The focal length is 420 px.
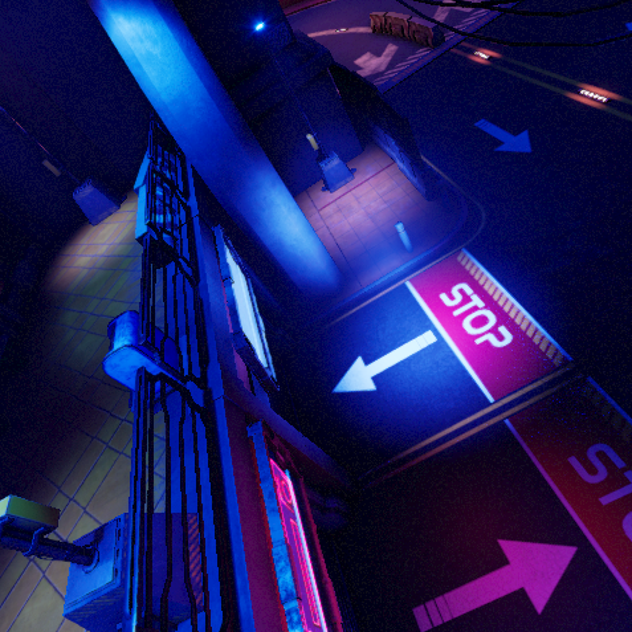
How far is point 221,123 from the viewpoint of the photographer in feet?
30.5

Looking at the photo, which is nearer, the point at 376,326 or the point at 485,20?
the point at 376,326

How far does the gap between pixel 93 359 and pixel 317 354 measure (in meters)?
5.69

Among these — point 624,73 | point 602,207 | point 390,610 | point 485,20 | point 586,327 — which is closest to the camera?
point 390,610

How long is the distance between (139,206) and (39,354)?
4.19m

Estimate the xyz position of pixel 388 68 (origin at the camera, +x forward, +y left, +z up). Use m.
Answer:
(20.88, -3.56, 12.11)

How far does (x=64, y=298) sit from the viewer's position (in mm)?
11124

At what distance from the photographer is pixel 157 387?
6.71 meters

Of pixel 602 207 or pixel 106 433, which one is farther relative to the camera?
pixel 602 207

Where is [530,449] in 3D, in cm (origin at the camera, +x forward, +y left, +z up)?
(804, -407, -255)

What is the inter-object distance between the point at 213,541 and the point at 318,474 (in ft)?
12.1

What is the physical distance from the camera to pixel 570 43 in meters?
3.41

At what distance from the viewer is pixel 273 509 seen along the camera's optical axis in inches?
179

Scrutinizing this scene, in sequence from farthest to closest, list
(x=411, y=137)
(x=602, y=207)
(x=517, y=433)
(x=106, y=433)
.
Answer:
1. (x=411, y=137)
2. (x=602, y=207)
3. (x=517, y=433)
4. (x=106, y=433)

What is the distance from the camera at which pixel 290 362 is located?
12284mm

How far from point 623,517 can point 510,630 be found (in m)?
2.55

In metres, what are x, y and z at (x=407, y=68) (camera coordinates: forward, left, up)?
(19.77, -4.23, 11.47)

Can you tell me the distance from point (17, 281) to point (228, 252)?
7465 millimetres

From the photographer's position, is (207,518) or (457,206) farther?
(457,206)

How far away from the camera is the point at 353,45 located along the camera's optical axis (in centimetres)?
2496

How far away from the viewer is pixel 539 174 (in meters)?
12.1

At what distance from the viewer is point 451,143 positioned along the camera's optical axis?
48.9 ft

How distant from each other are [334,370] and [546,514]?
570 cm
